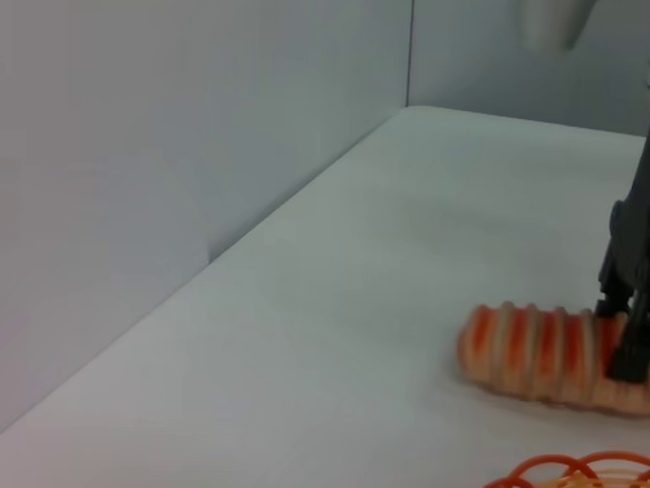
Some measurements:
Operator: Range to the point at (338, 298)?
1. 372 millimetres
2. 530 millimetres
3. 755 millimetres
4. 262 millimetres
Robot: 2
Operator: How far away from the viewer does the point at (156, 280) sit?
1. 513 millimetres
2. 319 millimetres
Robot: 1
Operator: how far is the point at (338, 298) from the point at (51, 155) in real life
1. 416 millimetres
2. 213 millimetres
3. 109 millimetres
4. 815 millimetres
Robot: 2
Operator: How far apart, point to point, are the point at (299, 284) and the point at (156, 280)?
1. 57 millimetres
2. 99 millimetres
Robot: 2
Operator: Distance of the point at (299, 284) from camera < 960 millimetres?
1. Yes
2. No
Robot: 1
Operator: Which of the point at (51, 155) and the point at (530, 293) is the camera farther from?
1. the point at (530, 293)
2. the point at (51, 155)
Robot: 1
Operator: Under 240 millimetres from the camera, the point at (486, 242)?
1. No
2. Yes
Robot: 1
Operator: Find the depth of the point at (220, 176).
1. 184 millimetres
2. 550 millimetres
3. 318 millimetres
Robot: 2
